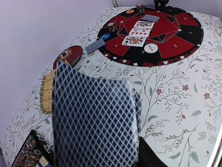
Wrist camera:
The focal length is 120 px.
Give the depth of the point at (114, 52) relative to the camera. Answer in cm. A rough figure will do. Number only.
42
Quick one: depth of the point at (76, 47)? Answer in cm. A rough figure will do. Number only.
51
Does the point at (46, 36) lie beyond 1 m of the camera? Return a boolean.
False
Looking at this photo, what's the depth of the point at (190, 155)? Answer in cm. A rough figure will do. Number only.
17
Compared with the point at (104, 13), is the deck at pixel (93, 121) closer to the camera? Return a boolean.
True
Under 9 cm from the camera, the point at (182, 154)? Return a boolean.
False
